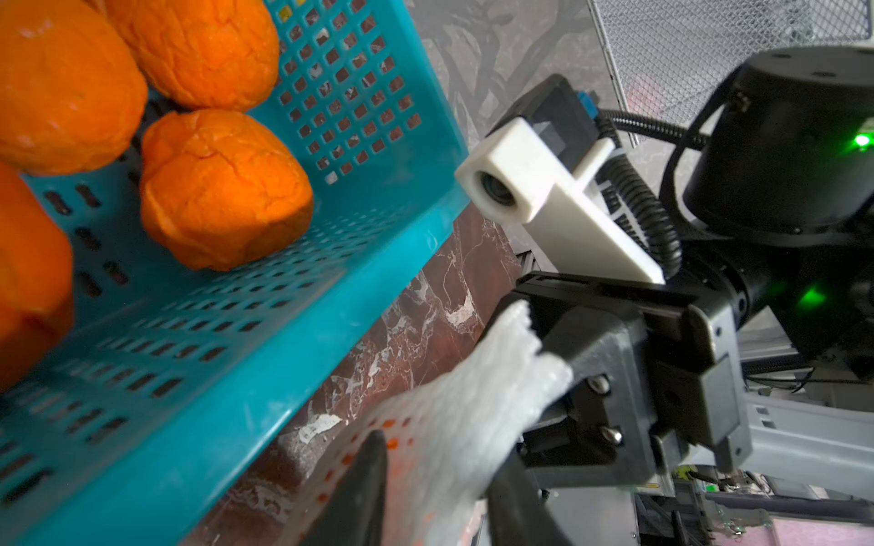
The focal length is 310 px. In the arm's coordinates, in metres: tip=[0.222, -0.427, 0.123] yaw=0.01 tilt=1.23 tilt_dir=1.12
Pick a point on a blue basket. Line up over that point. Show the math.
Blue basket: at (192, 359)
Spot straight below the gripper: (264, 453)
Gap right in the image ≈ -0.062 m
Gap up in the image ≈ 0.017 m
Image right, in the arm's axes = (cos(yaw), sin(yaw)) = (cos(0.01), sin(0.01)) = (1.000, 0.010)
Image up, in the arm's axes = (-sin(yaw), cos(yaw)) = (-0.010, 1.000)
Move = gap right · image right + gap up · image up = -0.062 · (1.000, 0.010) + 0.017 · (-0.010, 1.000) = (-0.062, 0.016) m
Target = tip + move = (0.222, -0.427) + (-0.062, 0.016) = (0.160, -0.411) m
Length of the move = √((-0.062)² + 0.016²) = 0.064 m
Already lined up (within 0.02 m)? 0.064 ≥ 0.02, so no
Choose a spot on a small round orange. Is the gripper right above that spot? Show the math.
Small round orange: at (205, 46)
Spot straight below the gripper: (264, 453)
Gap right in the image ≈ -0.093 m
Gap up in the image ≈ 0.137 m
Image right, in the arm's axes = (cos(yaw), sin(yaw)) = (cos(0.01), sin(0.01)) = (1.000, 0.010)
Image up, in the arm's axes = (-sin(yaw), cos(yaw)) = (-0.010, 1.000)
Move = gap right · image right + gap up · image up = -0.093 · (1.000, 0.010) + 0.137 · (-0.010, 1.000) = (-0.094, 0.136) m
Target = tip + move = (0.222, -0.427) + (-0.094, 0.136) = (0.128, -0.291) m
Length of the move = √((-0.094)² + 0.136²) = 0.165 m
Lined up (within 0.02 m)? 0.165 ≥ 0.02, so no
